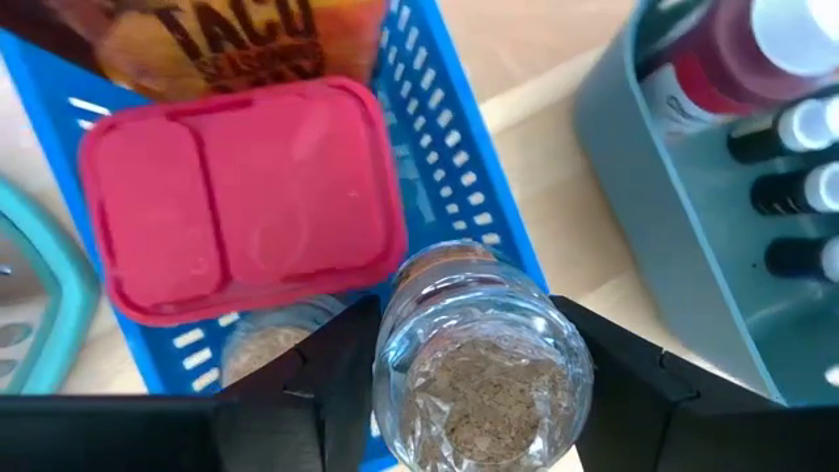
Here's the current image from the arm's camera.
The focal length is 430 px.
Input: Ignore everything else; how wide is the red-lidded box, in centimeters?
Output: 6.5cm
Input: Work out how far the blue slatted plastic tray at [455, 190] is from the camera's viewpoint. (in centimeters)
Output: 14.8cm
